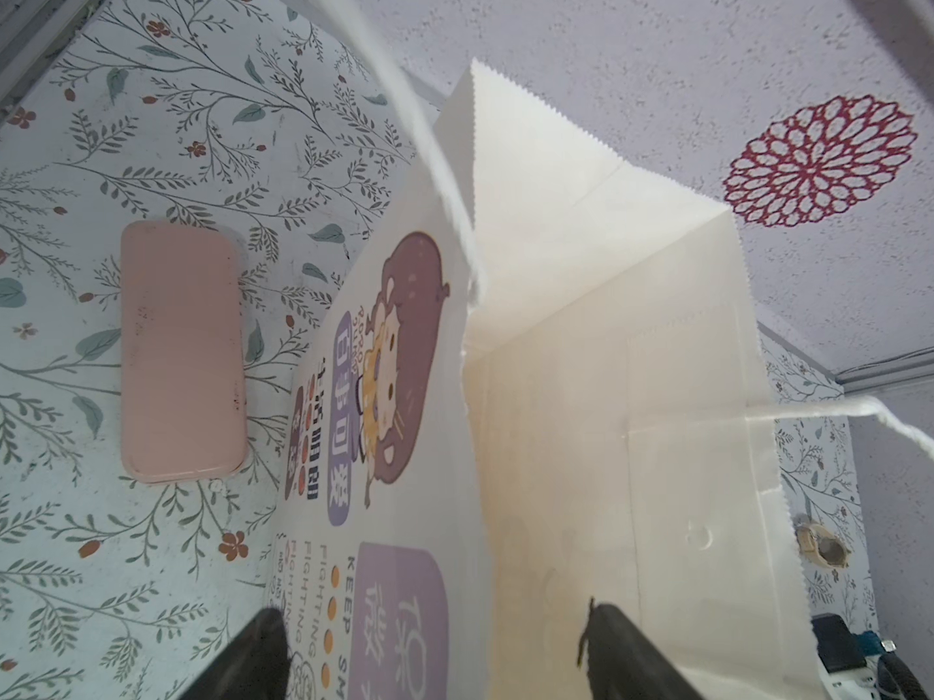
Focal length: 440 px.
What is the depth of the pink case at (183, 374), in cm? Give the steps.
True span ≈ 16.2 cm
Opposite edges: (183, 225), (184, 479)
Apparent span = √((184 − 183)² + (479 − 225)²) = 254 px
Depth = focal length × true span / apparent span = 440 × 16.2 / 254 = 28.1 cm
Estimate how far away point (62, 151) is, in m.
0.31
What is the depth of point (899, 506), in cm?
70.4
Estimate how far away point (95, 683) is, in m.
0.25
